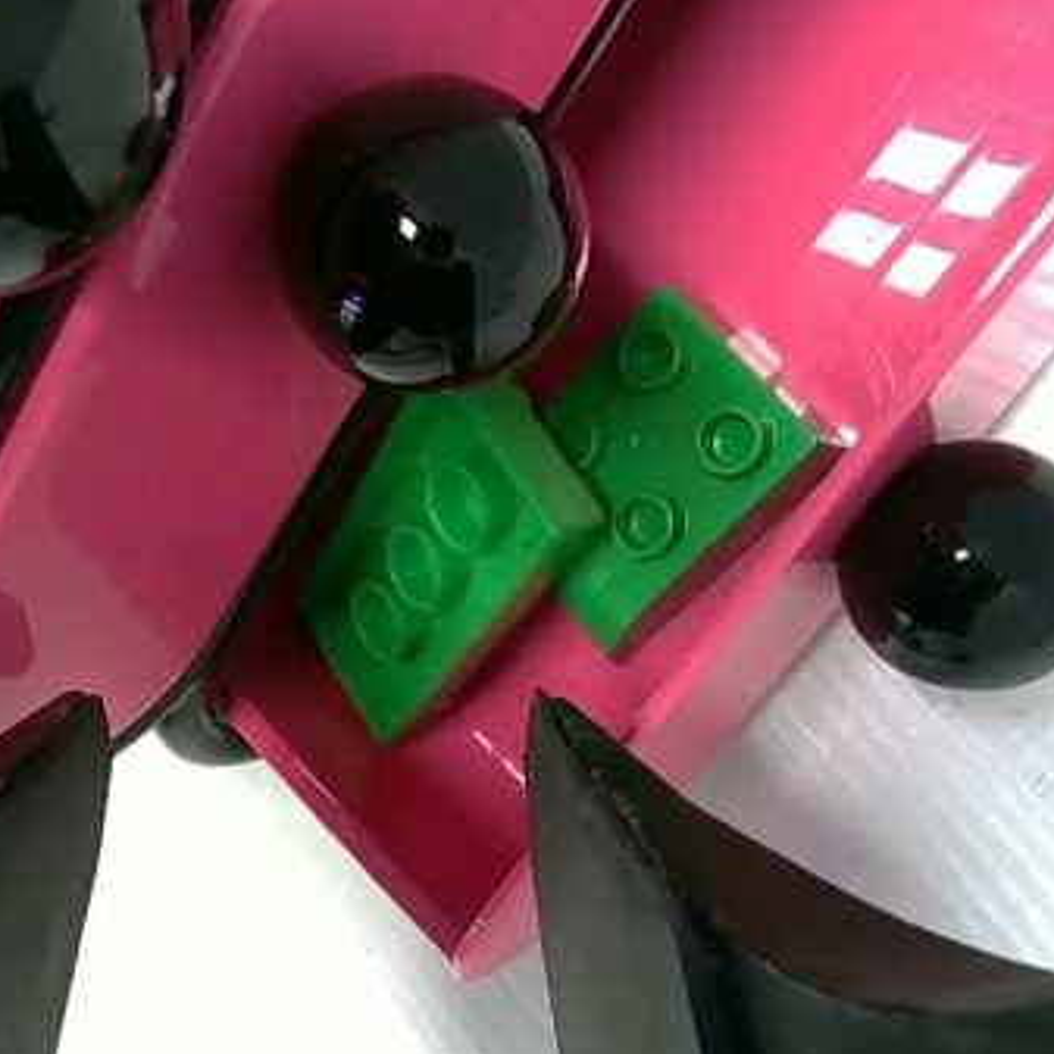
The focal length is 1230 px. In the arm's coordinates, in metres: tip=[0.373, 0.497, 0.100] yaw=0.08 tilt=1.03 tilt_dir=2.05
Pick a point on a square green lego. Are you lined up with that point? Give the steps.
Square green lego: pixel (467, 517)
Where the gripper would land if lowered vertically: (530, 702)
Error right in the picture ≈ -0.001 m
Error up in the picture ≈ 0.028 m
Picture right, in the arm's axes = (cos(yaw), sin(yaw)) = (cos(0.08), sin(0.08)) = (0.997, 0.080)
Picture up, in the arm's axes = (-sin(yaw), cos(yaw)) = (-0.080, 0.997)
Move = error right · picture right + error up · picture up = -0.001 · (0.997, 0.080) + 0.028 · (-0.080, 0.997) = (-0.003, 0.028) m
Goal = tip + move = (0.373, 0.497) + (-0.003, 0.028) = (0.370, 0.525) m
Length of the move = √((-0.003)² + 0.028²) = 0.028 m
Lined up (within 0.02 m)? 0.028 ≥ 0.02, so no
